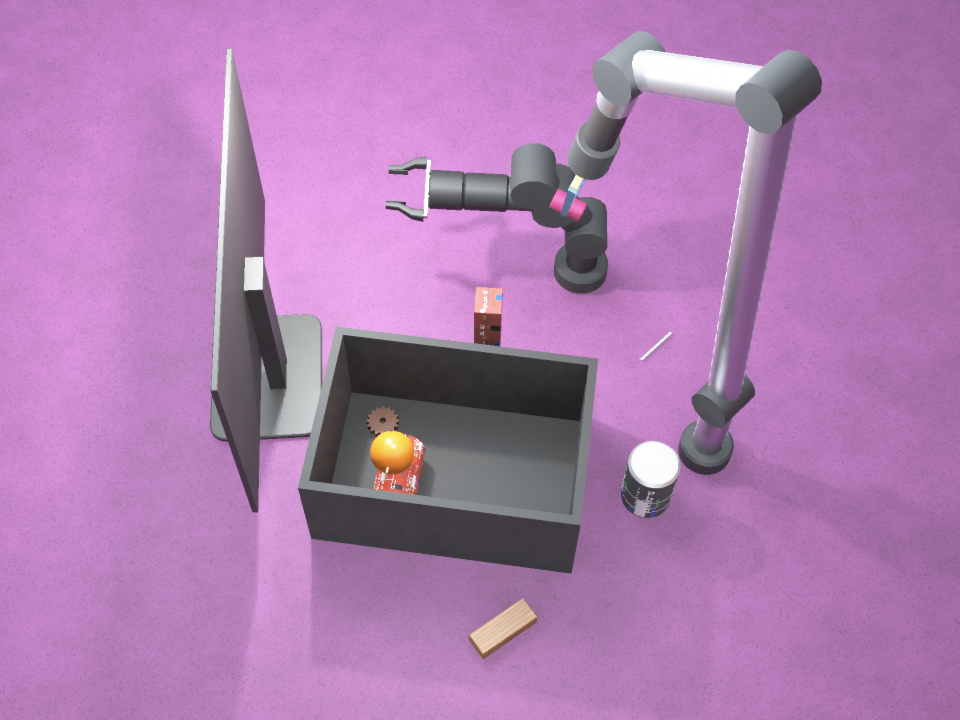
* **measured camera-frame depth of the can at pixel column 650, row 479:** 5.8 ft
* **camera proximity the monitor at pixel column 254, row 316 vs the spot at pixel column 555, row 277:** the monitor at pixel column 254, row 316
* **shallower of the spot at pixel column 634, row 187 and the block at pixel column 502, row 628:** the block at pixel column 502, row 628
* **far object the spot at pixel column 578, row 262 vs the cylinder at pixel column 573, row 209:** the spot at pixel column 578, row 262
